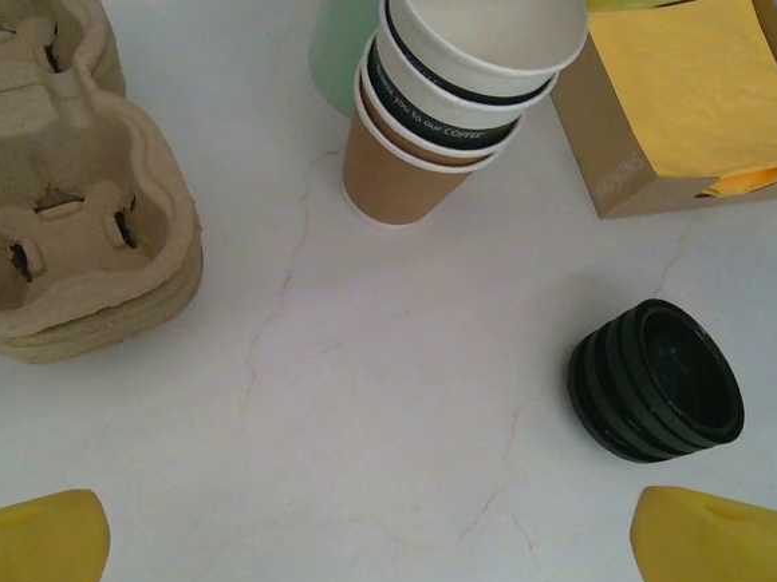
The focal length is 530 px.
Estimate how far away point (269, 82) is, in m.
0.362
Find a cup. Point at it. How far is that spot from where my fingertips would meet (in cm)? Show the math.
Where the fingertips would meet: at (368, 516), depth ~ 9.4 cm
Cup: at (470, 59), depth ~ 20.1 cm
Forward = object depth - fingertip depth = 20.1 - 9.4 = 10.7 cm
Right of the fingertips ~ 4.1 cm
Down from the fingertips ~ -13.5 cm
Straight-line distance = sqrt(forward**2 + right**2 + down**2) = sqrt(10.7**2 + 4.1**2 + (-13.5)**2) = 17.7 cm
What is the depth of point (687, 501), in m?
0.082
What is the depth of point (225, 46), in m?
0.362
